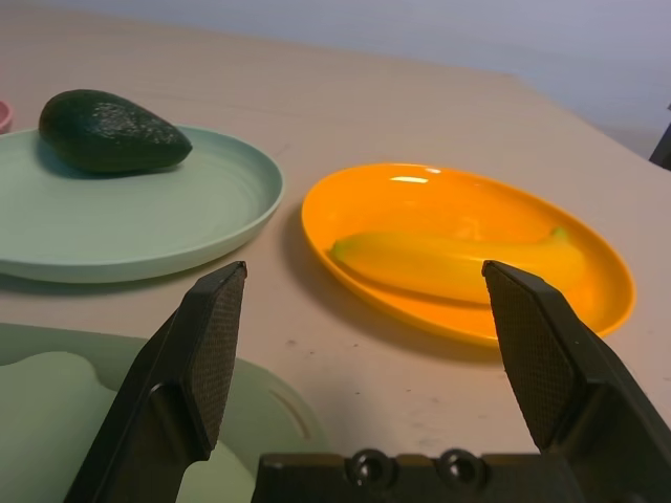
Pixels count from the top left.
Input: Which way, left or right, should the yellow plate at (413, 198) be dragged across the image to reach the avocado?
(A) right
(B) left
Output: B
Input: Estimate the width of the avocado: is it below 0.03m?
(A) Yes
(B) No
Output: B
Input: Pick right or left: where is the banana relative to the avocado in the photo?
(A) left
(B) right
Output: B
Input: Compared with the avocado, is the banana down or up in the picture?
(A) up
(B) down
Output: B
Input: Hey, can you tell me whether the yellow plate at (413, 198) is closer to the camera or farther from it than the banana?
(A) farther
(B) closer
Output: A
